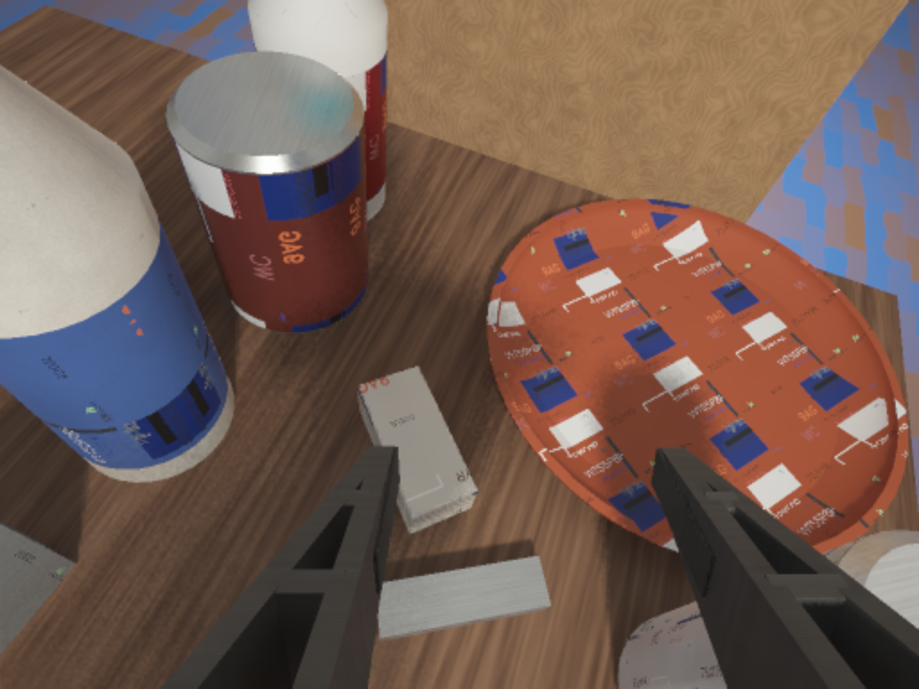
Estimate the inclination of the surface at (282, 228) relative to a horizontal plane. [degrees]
90
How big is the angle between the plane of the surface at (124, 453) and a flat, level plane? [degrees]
90
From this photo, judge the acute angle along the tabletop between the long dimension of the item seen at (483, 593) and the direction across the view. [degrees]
11
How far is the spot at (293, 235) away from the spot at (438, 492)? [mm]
119
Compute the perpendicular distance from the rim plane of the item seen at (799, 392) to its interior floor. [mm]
15
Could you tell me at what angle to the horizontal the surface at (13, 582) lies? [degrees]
90
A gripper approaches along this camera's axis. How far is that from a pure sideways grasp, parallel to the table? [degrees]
56
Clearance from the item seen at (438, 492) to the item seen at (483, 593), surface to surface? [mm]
19
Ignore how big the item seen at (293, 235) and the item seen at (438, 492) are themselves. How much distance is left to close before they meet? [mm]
48
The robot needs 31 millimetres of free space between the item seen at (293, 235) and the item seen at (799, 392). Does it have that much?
yes
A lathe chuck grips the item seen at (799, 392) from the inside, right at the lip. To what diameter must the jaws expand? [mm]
206
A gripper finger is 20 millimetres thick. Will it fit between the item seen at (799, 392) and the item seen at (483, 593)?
yes
